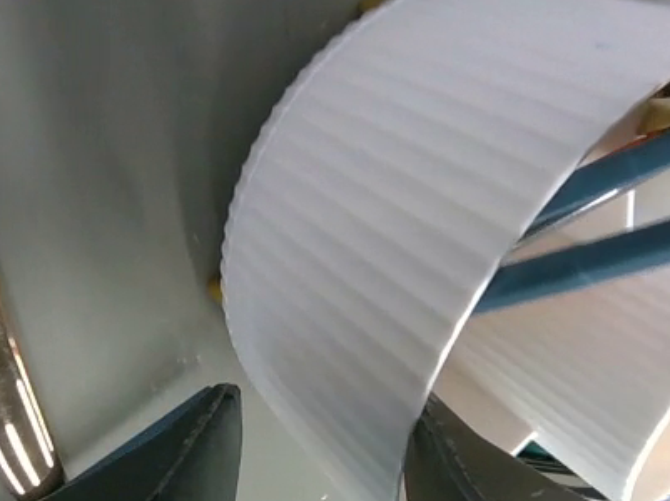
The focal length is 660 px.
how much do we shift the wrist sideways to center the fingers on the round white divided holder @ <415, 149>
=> 18 millimeters to the right.
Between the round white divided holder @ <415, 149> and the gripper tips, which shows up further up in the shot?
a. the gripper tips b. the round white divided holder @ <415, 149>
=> b
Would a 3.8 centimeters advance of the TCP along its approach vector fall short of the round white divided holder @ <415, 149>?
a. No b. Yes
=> a
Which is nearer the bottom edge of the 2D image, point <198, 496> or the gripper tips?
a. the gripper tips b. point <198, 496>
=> b
